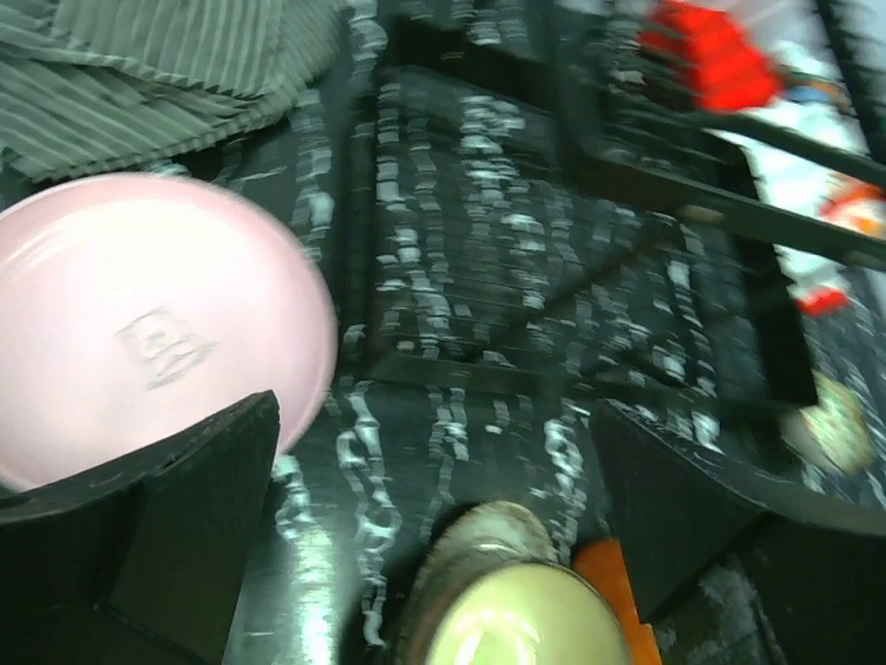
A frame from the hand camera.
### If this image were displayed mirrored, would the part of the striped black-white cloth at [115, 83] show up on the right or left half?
Right.

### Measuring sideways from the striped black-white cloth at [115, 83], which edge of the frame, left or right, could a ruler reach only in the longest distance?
Right.

